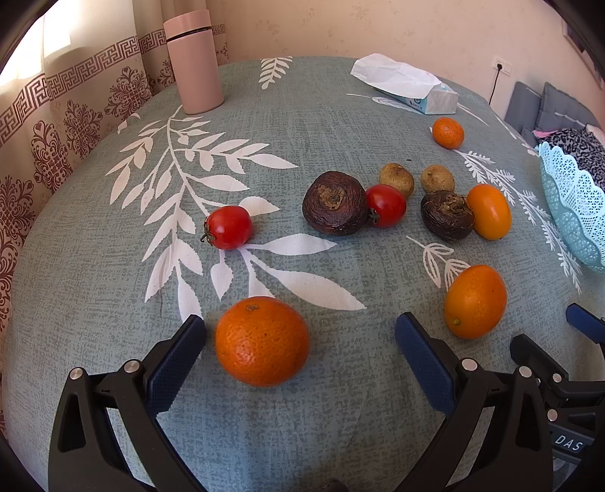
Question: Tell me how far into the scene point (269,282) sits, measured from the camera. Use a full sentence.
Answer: Relative to the camera, point (269,282) sits at a depth of 0.125 m.

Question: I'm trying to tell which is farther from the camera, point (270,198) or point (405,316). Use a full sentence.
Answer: Looking at point (270,198) and point (405,316), the one further back is point (270,198).

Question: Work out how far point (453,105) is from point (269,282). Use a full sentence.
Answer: Taking depth into account, point (453,105) and point (269,282) are 0.386 m apart.

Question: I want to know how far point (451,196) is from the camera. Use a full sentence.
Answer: The distance between the camera and point (451,196) comes out to 0.130 m.

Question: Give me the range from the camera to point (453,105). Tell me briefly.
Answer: The range from the camera to point (453,105) is 0.260 m.

